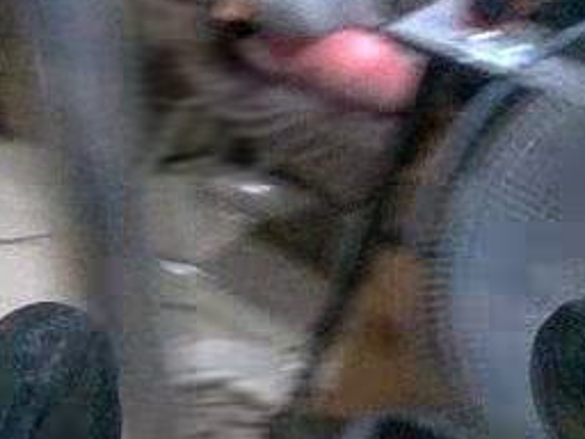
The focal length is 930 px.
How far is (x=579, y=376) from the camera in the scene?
0.094 m

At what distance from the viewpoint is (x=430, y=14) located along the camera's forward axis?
3.857 feet

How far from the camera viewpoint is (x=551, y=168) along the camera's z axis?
2.561 feet

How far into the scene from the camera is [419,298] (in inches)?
32.20

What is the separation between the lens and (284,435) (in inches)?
37.87

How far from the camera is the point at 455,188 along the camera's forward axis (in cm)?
80.5

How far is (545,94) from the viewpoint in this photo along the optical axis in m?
0.780

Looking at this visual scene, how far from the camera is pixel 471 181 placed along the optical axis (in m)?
0.800

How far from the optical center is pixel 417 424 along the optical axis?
0.997 metres
